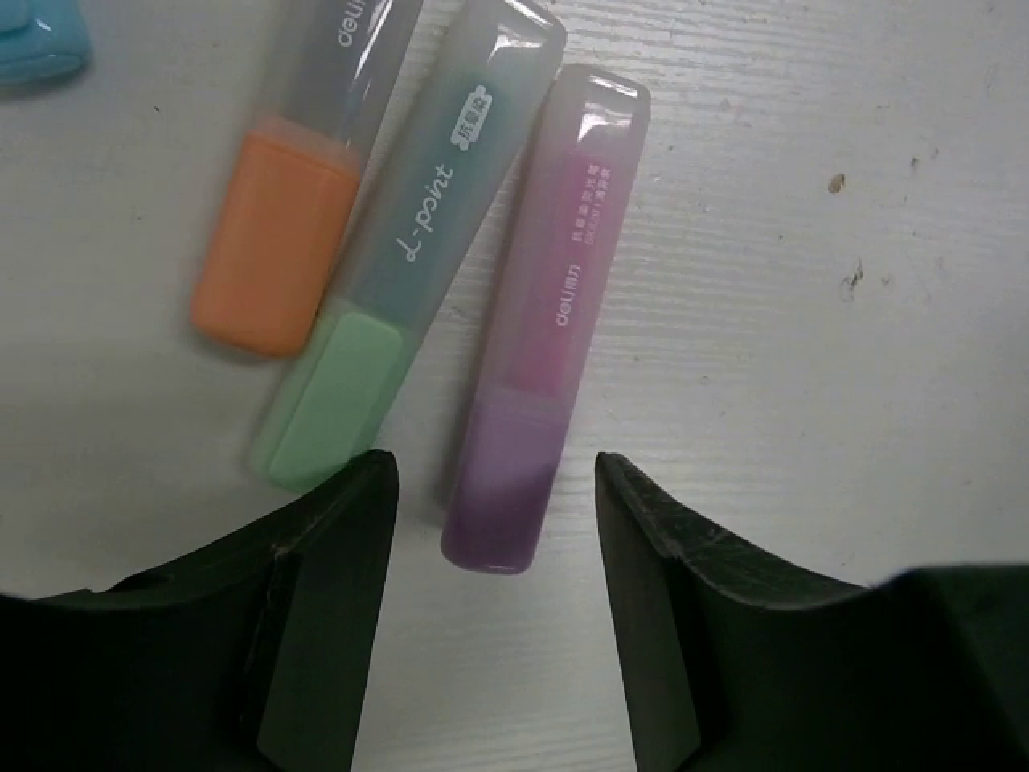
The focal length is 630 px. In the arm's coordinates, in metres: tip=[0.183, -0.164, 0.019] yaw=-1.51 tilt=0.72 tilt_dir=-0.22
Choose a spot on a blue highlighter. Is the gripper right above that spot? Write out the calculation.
Blue highlighter: at (39, 39)
Spot straight below the gripper: (494, 463)
Error right in the image ~ -0.082 m
Error up in the image ~ 0.087 m
Image right, in the arm's axes = (cos(yaw), sin(yaw)) = (cos(-1.51), sin(-1.51)) = (0.061, -0.998)
Image up, in the arm's axes = (-sin(yaw), cos(yaw)) = (0.998, 0.061)
Move = error right * image right + error up * image up = -0.082 * (0.061, -0.998) + 0.087 * (0.998, 0.061) = (0.082, 0.087) m
Target = tip + move = (0.183, -0.164) + (0.082, 0.087) = (0.265, -0.077) m
Distance to move = sqrt(0.082**2 + 0.087**2) = 0.120 m
Lined up (within 0.02 m)? 0.120 >= 0.02, so no
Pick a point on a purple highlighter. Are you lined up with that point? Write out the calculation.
Purple highlighter: at (539, 322)
Spot straight below the gripper: (494, 463)
Error right in the image ~ 0.011 m
Error up in the image ~ 0.033 m
Image right, in the arm's axes = (cos(yaw), sin(yaw)) = (cos(-1.51), sin(-1.51)) = (0.061, -0.998)
Image up, in the arm's axes = (-sin(yaw), cos(yaw)) = (0.998, 0.061)
Move = error right * image right + error up * image up = 0.011 * (0.061, -0.998) + 0.033 * (0.998, 0.061) = (0.034, -0.009) m
Target = tip + move = (0.183, -0.164) + (0.034, -0.009) = (0.217, -0.173) m
Distance to move = sqrt(0.034**2 + (-0.009)**2) = 0.035 m
Lined up (within 0.02 m)? 0.035 >= 0.02, so no
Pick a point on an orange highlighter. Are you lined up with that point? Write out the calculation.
Orange highlighter: at (282, 225)
Spot straight below the gripper: (494, 463)
Error right in the image ~ -0.044 m
Error up in the image ~ 0.055 m
Image right, in the arm's axes = (cos(yaw), sin(yaw)) = (cos(-1.51), sin(-1.51)) = (0.061, -0.998)
Image up, in the arm's axes = (-sin(yaw), cos(yaw)) = (0.998, 0.061)
Move = error right * image right + error up * image up = -0.044 * (0.061, -0.998) + 0.055 * (0.998, 0.061) = (0.052, 0.047) m
Target = tip + move = (0.183, -0.164) + (0.052, 0.047) = (0.235, -0.117) m
Distance to move = sqrt(0.052**2 + 0.047**2) = 0.070 m
Lined up (within 0.02 m)? 0.070 >= 0.02, so no
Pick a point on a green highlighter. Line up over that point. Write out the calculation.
Green highlighter: at (394, 274)
Spot straight below the gripper: (494, 463)
Error right in the image ~ -0.021 m
Error up in the image ~ 0.044 m
Image right, in the arm's axes = (cos(yaw), sin(yaw)) = (cos(-1.51), sin(-1.51)) = (0.061, -0.998)
Image up, in the arm's axes = (-sin(yaw), cos(yaw)) = (0.998, 0.061)
Move = error right * image right + error up * image up = -0.021 * (0.061, -0.998) + 0.044 * (0.998, 0.061) = (0.043, 0.024) m
Target = tip + move = (0.183, -0.164) + (0.043, 0.024) = (0.226, -0.140) m
Distance to move = sqrt(0.043**2 + 0.024**2) = 0.049 m
Lined up already (within 0.02 m)? 0.049 >= 0.02, so no
